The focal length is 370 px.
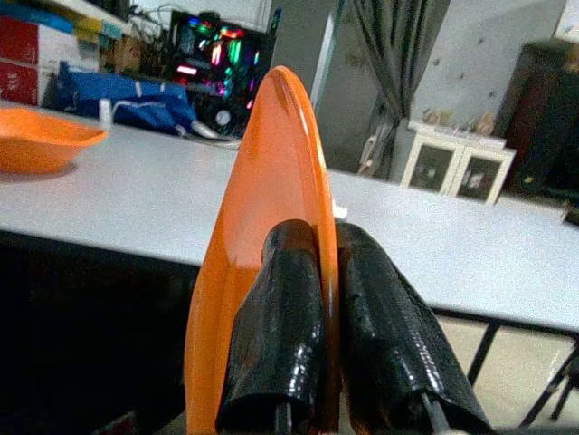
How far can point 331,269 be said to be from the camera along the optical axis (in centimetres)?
7.1

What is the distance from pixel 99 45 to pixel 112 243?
109.5 cm

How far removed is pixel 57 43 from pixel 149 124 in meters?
0.35

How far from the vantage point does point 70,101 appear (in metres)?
1.01

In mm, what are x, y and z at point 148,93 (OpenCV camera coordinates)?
(-388, -325, 1011)

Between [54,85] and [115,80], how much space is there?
0.20 meters

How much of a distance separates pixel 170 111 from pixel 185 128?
5.9 centimetres

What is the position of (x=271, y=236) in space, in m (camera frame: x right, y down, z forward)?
(-0.004, 0.006, 0.082)

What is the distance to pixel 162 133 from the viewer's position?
3.431 ft

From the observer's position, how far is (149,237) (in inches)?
14.63

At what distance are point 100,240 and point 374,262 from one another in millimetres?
334

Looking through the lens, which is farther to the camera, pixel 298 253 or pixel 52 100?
pixel 52 100

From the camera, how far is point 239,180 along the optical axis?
194 mm

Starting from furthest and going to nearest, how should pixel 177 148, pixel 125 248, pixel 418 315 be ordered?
pixel 177 148, pixel 125 248, pixel 418 315

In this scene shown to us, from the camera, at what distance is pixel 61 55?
1.05m

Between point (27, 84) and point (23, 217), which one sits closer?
point (23, 217)

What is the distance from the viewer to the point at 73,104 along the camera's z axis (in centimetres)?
100.1

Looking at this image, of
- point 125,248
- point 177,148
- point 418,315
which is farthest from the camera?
point 177,148

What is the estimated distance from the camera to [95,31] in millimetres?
1113

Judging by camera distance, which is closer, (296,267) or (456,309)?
(296,267)

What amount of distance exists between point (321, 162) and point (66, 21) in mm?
1278

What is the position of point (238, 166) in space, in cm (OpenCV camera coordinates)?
(-2.7, -2.4, 19.4)

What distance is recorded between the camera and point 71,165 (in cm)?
53.9
